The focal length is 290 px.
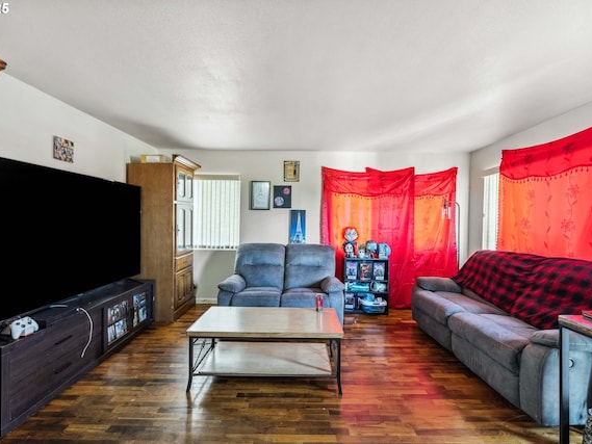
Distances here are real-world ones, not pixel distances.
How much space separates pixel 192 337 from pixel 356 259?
2479 mm

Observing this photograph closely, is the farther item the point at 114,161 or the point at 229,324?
the point at 114,161

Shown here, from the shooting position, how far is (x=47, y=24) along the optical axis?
1504 mm

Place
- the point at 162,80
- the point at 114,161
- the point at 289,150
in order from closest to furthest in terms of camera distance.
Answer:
the point at 162,80 → the point at 114,161 → the point at 289,150

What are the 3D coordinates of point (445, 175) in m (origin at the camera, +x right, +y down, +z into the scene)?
(2.15, -0.67, 4.16)

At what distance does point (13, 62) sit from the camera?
1893 millimetres

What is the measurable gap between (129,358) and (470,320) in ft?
9.69

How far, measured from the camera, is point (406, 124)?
3005 mm

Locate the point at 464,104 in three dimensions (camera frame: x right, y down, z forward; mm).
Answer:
(1445, -1008, 2479)

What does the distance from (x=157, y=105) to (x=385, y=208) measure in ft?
10.2

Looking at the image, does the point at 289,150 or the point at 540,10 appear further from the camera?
the point at 289,150

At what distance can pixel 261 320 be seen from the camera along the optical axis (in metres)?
2.37

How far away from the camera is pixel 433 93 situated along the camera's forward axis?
2264mm

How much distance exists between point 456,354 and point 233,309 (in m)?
2.02

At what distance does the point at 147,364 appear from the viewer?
2.46m

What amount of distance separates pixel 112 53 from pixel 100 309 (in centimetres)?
200

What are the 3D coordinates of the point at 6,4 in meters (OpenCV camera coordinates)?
(-1.39, -1.05, 1.38)

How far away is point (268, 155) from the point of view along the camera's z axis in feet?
14.0

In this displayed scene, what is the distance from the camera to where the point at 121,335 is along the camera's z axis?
2.75 m

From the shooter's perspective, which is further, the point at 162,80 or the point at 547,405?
the point at 162,80

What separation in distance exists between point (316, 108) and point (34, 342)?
2707 millimetres

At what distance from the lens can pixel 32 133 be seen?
2.28 metres

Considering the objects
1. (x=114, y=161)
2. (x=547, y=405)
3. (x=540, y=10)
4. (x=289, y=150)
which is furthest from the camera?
(x=289, y=150)
